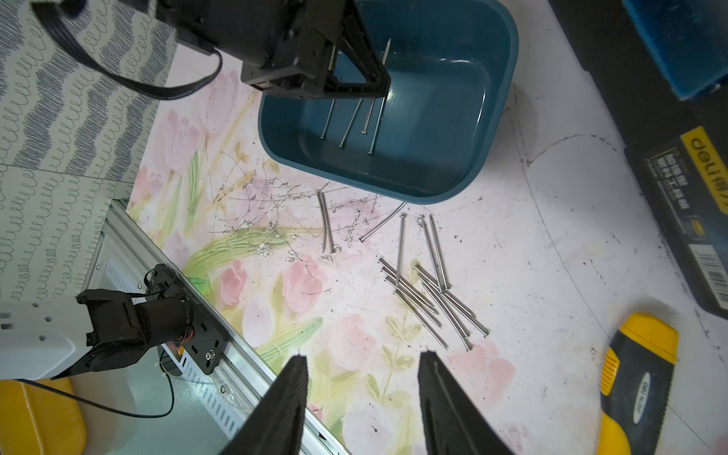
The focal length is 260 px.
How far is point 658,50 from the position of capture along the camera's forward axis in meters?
0.13

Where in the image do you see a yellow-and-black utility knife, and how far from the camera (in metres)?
(639, 386), 0.190 metres

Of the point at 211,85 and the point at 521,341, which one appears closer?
the point at 521,341

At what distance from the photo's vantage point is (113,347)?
0.31 meters

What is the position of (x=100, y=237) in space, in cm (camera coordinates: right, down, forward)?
(-56.0, 3.1, 54.8)

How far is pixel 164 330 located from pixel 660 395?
21.27 inches

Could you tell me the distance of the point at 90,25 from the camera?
404 millimetres

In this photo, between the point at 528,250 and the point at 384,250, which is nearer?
the point at 528,250

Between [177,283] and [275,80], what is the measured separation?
0.41 metres

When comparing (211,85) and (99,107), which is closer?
(211,85)

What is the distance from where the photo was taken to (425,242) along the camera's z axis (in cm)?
27.8

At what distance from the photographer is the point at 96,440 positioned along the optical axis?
20.22 inches

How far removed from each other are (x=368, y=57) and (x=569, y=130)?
191mm

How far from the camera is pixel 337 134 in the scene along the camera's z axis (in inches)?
12.68

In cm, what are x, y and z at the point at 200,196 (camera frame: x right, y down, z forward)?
(-26.8, -4.0, 42.7)

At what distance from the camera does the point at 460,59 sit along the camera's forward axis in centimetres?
26.0

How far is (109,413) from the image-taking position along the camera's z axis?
49.9cm

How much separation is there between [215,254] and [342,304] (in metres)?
0.23

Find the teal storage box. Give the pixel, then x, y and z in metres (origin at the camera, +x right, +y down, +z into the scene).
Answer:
(500,98), at (0.107, -0.088, 0.194)
